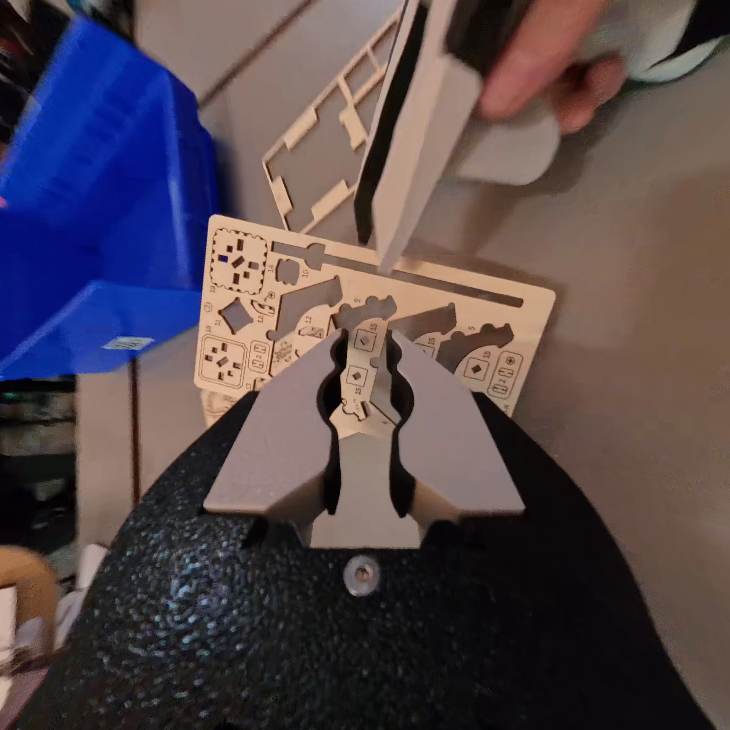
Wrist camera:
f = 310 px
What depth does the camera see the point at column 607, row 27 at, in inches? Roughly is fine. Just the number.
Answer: 4
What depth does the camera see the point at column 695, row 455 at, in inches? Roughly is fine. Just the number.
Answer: 5
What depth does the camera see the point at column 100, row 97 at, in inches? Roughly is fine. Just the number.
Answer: 11
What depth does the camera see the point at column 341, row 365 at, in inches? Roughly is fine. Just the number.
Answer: 5
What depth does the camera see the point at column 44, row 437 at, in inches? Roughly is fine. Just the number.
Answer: 79
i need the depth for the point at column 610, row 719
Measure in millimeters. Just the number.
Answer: 37
